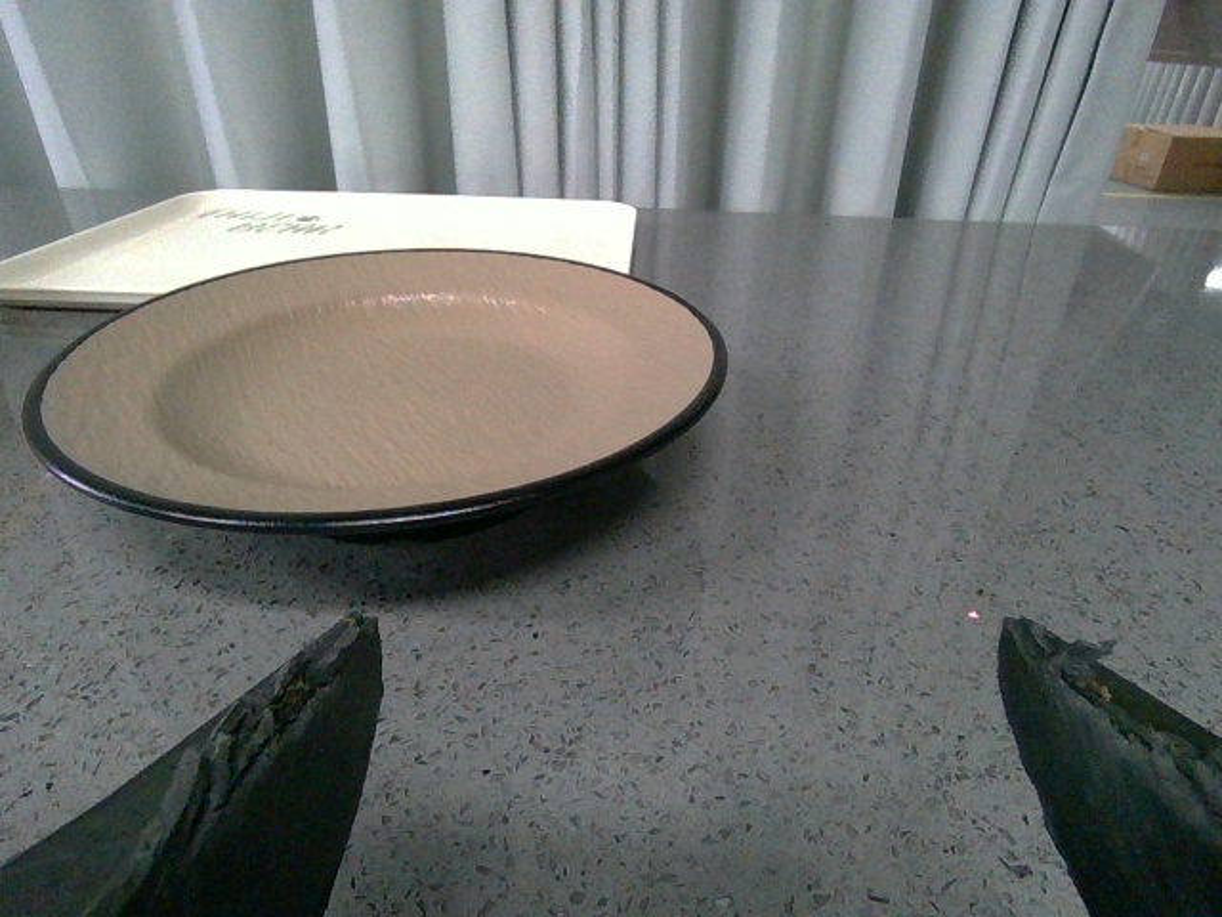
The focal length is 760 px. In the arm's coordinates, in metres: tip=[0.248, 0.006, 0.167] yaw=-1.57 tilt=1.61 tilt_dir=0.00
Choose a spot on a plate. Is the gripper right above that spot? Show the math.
Plate: pixel (371, 392)
Going straight down, the gripper lands: below the image
Error right in the image ≈ -0.101 m
Error up in the image ≈ 0.192 m
Image right, in the arm's axes = (cos(yaw), sin(yaw)) = (cos(-1.57), sin(-1.57)) = (0.001, -1.000)
Image up, in the arm's axes = (-sin(yaw), cos(yaw)) = (1.000, 0.001)
Move = error right × image right + error up × image up = -0.101 × (0.001, -1.000) + 0.192 × (1.000, 0.001) = (0.192, 0.101) m
Target = tip + move = (0.248, 0.006) + (0.192, 0.101) = (0.440, 0.107) m
Length of the move = √(0.192² + 0.101²) = 0.217 m
Lined up (within 0.02 m)? 0.217 ≥ 0.02, so no
